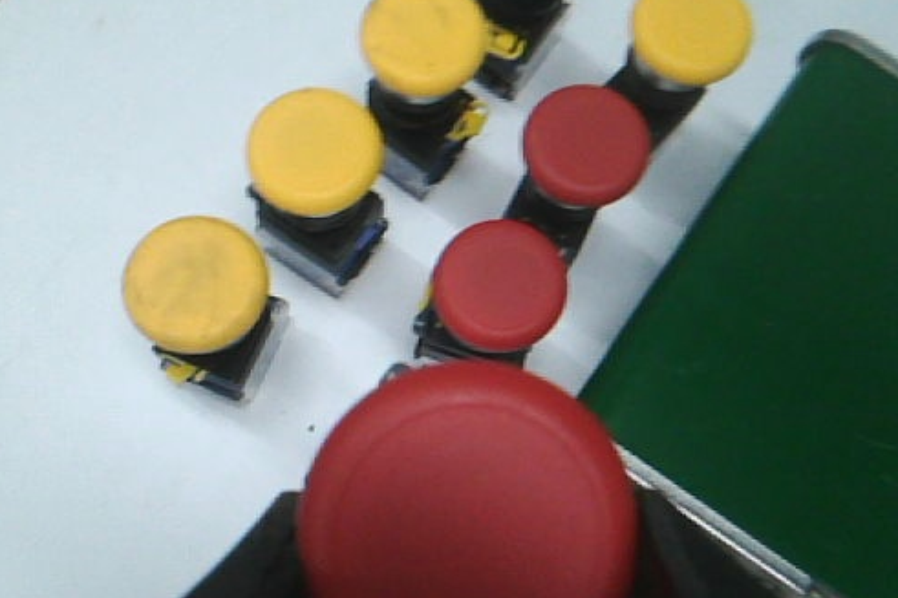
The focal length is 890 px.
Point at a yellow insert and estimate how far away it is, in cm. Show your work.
Position in the image: (315, 141)
Endpoints: (247, 151), (383, 151)
Size in the image = 383 - 247 = 136 px
Real size: about 3.8 cm
Distance = focal length * real size / size in the image = 890 * 3.8 / 136 = 24.9 cm
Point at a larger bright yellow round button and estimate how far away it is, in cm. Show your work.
Position in the image: (196, 273)
Endpoints: (123, 284), (267, 284)
Size in the image = 267 - 123 = 144 px
Real size: about 3.8 cm
Distance = focal length * real size / size in the image = 890 * 3.8 / 144 = 23.5 cm
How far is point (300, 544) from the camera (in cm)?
10.6
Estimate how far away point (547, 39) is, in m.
0.329
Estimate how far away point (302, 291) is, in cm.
32.2
